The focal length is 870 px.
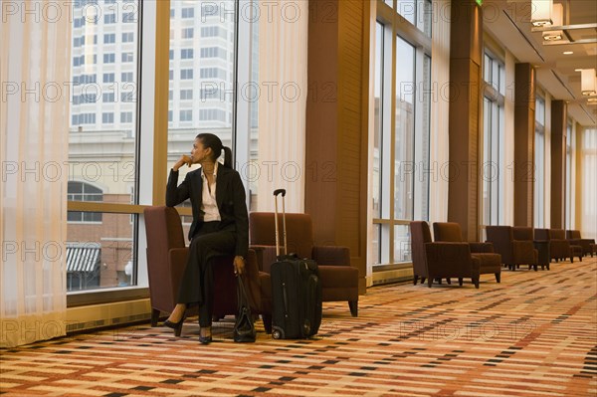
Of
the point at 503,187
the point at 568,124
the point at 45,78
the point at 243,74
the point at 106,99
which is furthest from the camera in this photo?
the point at 568,124

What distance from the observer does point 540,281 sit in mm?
13570

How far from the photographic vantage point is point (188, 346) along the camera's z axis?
18.0 feet

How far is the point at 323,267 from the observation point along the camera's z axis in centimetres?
742

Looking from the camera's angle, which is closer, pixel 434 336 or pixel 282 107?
pixel 434 336

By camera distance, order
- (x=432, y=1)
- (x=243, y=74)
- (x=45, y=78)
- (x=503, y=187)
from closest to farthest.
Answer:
1. (x=45, y=78)
2. (x=243, y=74)
3. (x=432, y=1)
4. (x=503, y=187)

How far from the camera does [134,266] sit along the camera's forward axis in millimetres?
7230

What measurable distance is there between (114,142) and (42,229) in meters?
1.69

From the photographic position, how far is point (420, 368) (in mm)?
4738

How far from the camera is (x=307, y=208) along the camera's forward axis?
30.3 feet

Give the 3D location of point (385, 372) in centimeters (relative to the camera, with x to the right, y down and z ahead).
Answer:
(46, 92, 459)

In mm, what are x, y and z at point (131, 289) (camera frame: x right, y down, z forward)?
(-1332, 723, 6949)

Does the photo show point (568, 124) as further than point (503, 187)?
Yes

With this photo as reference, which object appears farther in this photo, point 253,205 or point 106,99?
point 253,205

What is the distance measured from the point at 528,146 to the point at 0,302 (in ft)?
57.6

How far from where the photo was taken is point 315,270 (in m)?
6.20

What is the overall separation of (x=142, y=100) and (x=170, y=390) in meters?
3.74

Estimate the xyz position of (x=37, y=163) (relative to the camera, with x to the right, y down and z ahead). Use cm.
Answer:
(-165, -22, 548)

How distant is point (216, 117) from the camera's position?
8469mm

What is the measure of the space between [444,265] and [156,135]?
18.4 feet

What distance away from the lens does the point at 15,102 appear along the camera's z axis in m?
5.35

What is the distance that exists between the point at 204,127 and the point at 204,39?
2.73 ft

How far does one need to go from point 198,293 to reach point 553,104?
74.6 ft
